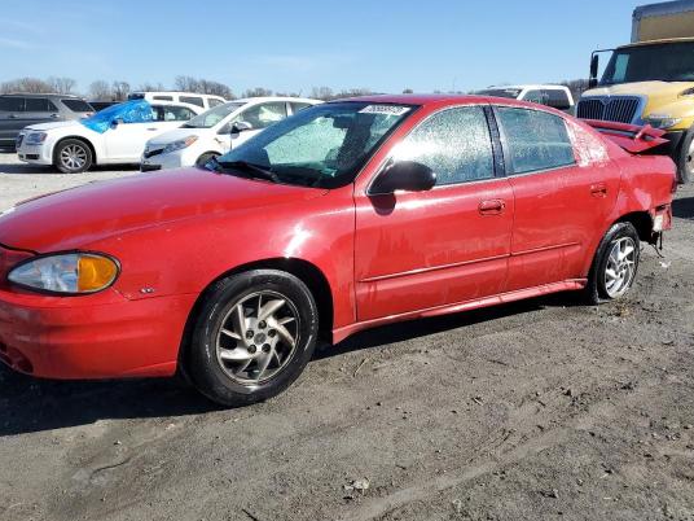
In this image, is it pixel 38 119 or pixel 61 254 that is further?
pixel 38 119

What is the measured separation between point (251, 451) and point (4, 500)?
3.28ft

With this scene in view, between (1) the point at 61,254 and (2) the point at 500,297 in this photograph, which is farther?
(2) the point at 500,297

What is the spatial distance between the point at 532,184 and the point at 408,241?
1.09m

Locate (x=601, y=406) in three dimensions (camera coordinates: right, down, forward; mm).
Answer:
(1317, 754, 3461)

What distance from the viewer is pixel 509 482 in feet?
9.01

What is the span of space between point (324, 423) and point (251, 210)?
111 cm

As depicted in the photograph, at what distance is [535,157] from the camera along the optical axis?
4432 mm

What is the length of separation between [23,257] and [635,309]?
418cm

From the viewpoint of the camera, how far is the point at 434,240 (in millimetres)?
3829

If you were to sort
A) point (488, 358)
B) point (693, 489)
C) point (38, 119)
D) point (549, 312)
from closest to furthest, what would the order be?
point (693, 489) < point (488, 358) < point (549, 312) < point (38, 119)

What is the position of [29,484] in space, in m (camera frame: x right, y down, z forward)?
(-1.30, 0.91, 2.67)

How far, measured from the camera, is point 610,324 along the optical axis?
4.69 meters

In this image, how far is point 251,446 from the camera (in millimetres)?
3000

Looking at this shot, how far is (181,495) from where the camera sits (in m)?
2.62

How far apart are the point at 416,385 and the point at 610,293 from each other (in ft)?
7.22

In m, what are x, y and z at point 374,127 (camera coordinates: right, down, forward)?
(0.17, -0.80, 4.01)

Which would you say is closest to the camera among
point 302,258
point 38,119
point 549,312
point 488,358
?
point 302,258

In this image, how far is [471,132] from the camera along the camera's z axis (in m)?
4.20

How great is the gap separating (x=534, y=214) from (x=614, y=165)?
101 cm

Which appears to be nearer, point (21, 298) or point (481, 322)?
point (21, 298)

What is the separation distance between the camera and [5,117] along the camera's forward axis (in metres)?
18.3

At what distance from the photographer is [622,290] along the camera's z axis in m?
5.20
